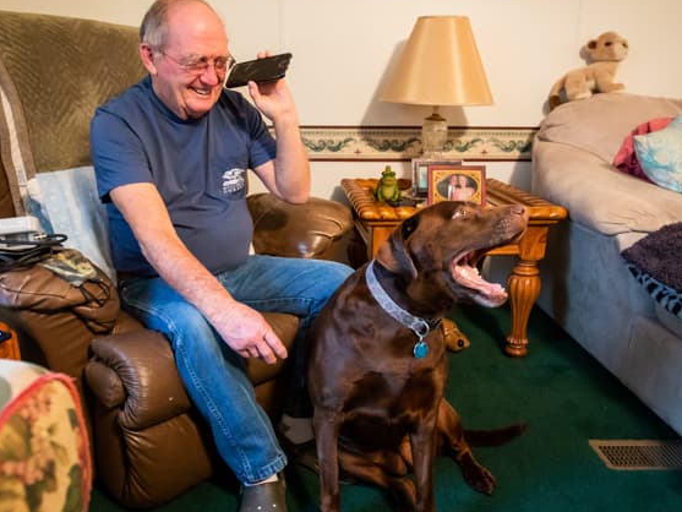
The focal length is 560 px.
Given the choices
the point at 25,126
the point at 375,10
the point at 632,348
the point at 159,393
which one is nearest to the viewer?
the point at 159,393

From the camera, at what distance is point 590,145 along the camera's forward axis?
7.71 ft

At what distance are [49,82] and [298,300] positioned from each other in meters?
1.04

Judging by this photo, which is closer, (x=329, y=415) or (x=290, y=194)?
(x=329, y=415)

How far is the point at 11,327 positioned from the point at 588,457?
5.30 ft

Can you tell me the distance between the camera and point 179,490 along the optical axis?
1411 millimetres

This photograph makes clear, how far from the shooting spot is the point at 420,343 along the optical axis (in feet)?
3.91

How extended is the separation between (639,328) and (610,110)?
98 centimetres

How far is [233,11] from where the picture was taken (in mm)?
2352

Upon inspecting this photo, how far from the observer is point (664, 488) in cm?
159

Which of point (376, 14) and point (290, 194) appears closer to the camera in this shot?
point (290, 194)

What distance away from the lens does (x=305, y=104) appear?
8.33 ft

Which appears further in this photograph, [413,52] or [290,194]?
[413,52]

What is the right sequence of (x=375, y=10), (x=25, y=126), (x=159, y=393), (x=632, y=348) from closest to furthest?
(x=159, y=393) < (x=25, y=126) < (x=632, y=348) < (x=375, y=10)

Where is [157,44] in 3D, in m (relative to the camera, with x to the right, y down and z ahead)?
(-0.45, -0.52, 1.33)

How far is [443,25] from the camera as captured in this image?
215 centimetres

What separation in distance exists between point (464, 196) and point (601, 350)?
747 millimetres

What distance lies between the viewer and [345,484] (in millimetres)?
1537

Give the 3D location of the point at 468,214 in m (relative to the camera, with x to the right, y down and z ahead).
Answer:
(0.25, -0.08, 1.15)

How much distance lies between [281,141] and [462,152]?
1.31m

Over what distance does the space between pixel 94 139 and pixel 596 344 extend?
186 centimetres

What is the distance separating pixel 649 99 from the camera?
8.06 feet

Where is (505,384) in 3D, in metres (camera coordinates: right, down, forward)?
(0.59, 0.46, 2.07)
